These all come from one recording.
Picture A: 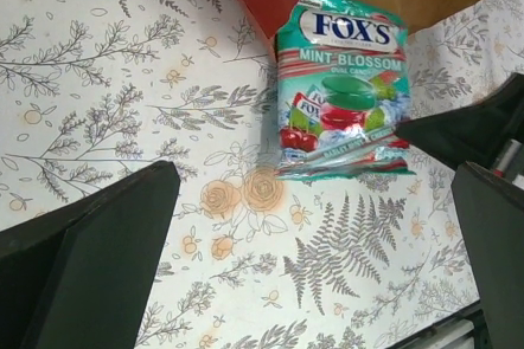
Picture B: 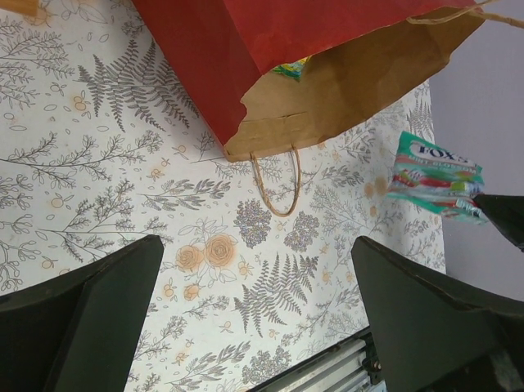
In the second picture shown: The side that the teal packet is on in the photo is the right.
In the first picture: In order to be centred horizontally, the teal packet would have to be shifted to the left.
